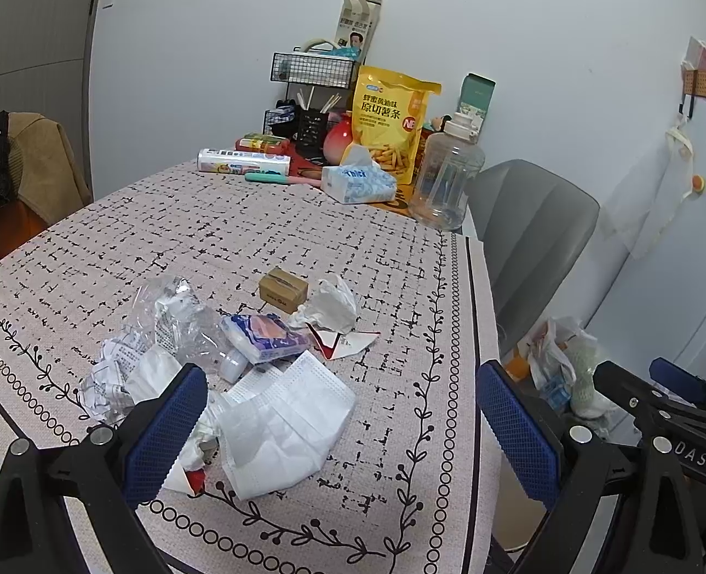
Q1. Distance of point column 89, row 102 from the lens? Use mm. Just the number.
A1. 1170

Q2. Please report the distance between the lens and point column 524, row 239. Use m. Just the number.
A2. 0.854

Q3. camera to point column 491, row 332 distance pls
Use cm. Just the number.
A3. 41.5

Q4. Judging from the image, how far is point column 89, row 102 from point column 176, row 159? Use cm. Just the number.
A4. 76.1

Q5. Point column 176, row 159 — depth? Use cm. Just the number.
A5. 124.0

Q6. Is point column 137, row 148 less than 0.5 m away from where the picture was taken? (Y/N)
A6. N

